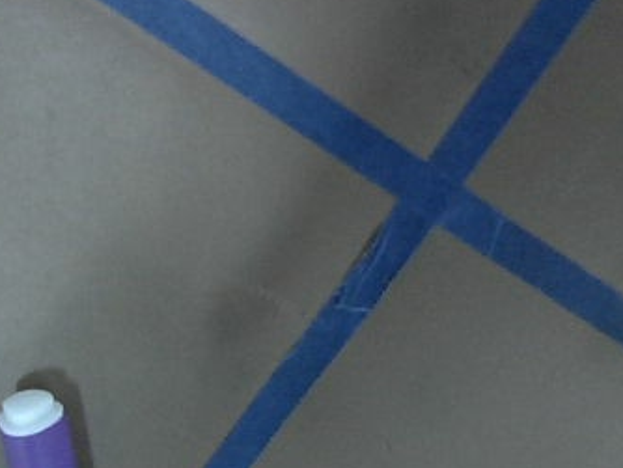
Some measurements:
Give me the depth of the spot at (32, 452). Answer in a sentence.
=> The spot at (32, 452) sits about 7.7in away.
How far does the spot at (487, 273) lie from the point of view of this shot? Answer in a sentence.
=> The camera is 8.1in from the spot at (487, 273).
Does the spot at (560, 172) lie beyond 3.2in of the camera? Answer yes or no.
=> yes
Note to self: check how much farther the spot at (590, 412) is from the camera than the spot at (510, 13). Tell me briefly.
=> Looks like 1.2in.
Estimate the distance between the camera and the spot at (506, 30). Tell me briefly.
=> About 7.4in.
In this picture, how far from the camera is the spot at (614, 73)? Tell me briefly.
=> 7.6in.
